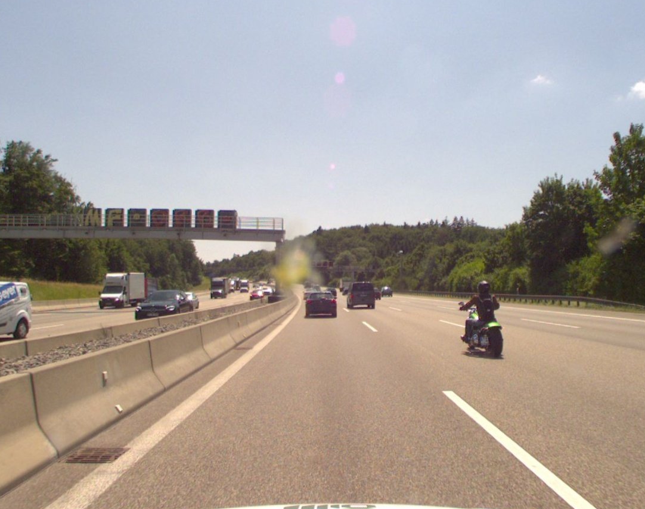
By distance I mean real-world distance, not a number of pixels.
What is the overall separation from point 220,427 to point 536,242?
57.6 meters

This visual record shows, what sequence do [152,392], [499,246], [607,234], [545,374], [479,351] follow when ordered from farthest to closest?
1. [499,246]
2. [607,234]
3. [479,351]
4. [545,374]
5. [152,392]

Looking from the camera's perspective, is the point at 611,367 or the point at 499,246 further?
the point at 499,246

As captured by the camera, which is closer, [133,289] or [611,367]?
[611,367]

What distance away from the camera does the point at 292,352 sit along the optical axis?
45.6 ft

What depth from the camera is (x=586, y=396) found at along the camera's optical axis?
7.72 metres

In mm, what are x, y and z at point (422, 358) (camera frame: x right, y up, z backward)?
(2128, -2206, -12220)

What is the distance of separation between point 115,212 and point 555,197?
137 feet

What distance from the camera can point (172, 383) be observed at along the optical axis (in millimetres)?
9070

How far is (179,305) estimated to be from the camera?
89.9ft

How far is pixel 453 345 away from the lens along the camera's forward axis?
15.0m

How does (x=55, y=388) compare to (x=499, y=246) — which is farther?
(x=499, y=246)

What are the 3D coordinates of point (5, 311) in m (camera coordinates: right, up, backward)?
(-10.17, -1.81, -18.43)

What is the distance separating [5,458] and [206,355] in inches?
295

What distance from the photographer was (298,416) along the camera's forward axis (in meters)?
6.84

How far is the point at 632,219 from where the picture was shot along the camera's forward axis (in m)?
42.3

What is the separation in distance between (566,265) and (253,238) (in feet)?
99.2

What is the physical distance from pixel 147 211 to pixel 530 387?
4453 cm

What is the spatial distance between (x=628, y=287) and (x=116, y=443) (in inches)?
1774

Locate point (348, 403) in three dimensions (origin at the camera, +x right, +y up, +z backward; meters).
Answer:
(0.35, -1.97, -7.60)

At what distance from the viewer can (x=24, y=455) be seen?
15.5 ft

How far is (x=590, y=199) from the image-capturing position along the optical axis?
191ft

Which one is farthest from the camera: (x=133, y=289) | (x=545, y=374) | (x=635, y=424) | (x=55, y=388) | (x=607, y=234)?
(x=133, y=289)
